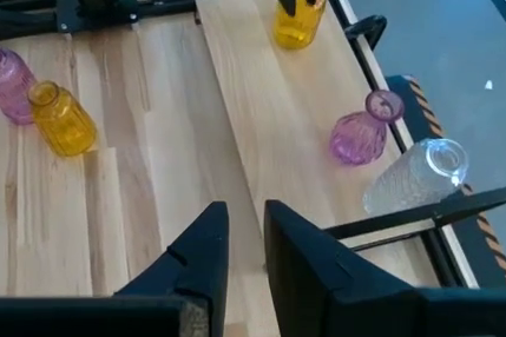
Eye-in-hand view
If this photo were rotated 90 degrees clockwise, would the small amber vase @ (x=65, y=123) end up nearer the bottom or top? Top.
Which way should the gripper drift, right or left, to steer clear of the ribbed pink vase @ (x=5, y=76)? Right.
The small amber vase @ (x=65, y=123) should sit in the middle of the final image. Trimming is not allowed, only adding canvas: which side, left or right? Left.
